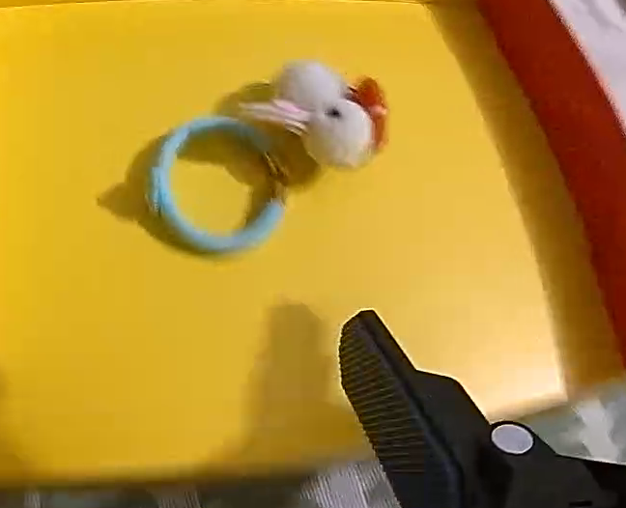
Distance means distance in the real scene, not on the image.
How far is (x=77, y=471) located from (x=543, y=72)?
0.996 ft

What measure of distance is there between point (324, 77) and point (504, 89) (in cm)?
13.8

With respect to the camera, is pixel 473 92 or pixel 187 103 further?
pixel 473 92

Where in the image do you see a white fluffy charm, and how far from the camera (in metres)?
(325, 114), 0.237 metres

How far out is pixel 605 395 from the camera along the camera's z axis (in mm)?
267

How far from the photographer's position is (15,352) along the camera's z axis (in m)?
0.203

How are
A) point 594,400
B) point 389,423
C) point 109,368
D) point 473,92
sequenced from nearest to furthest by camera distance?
point 389,423
point 109,368
point 594,400
point 473,92

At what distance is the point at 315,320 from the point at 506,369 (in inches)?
3.57

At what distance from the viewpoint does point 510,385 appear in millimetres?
249

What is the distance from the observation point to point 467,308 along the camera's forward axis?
10.19 inches

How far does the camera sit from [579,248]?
0.292m

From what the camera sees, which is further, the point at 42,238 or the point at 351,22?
the point at 351,22

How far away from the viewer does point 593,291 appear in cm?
28.4

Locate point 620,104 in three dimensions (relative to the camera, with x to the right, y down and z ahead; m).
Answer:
(0.220, -0.089, 0.366)

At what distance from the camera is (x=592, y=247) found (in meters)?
0.294

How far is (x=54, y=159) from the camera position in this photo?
0.785ft

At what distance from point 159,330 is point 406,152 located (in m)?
0.145

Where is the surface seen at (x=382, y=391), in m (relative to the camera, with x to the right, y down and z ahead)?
(0.013, 0.024, 0.105)

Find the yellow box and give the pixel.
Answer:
(35,365)

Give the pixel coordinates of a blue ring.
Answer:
[213,191]
